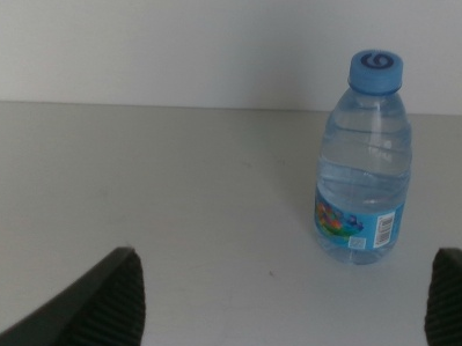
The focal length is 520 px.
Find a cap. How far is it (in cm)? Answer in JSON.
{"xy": [374, 79], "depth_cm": 33.0}
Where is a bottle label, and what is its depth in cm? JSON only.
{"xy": [365, 232], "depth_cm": 37.4}
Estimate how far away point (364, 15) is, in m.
0.490
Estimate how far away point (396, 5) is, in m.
0.481
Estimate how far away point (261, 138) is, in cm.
51.9
